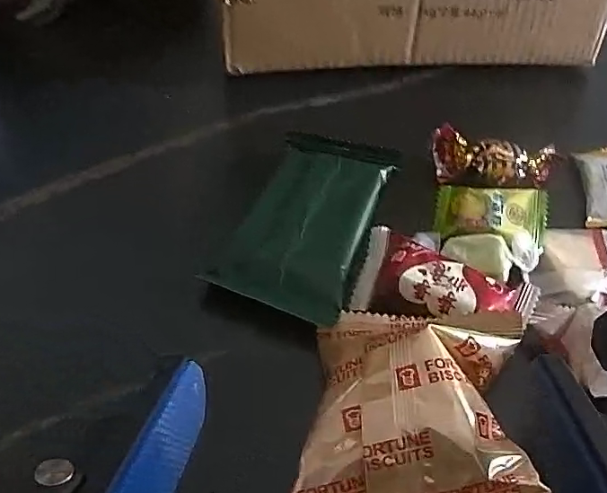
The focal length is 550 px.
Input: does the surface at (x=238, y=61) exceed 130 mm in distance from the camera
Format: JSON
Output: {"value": true}
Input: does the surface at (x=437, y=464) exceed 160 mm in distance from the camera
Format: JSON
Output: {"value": false}
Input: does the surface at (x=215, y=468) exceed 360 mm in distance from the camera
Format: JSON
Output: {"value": false}
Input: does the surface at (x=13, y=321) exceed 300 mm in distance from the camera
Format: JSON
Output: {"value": false}
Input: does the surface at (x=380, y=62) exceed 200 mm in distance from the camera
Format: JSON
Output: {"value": true}
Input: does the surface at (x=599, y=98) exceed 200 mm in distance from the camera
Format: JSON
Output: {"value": true}
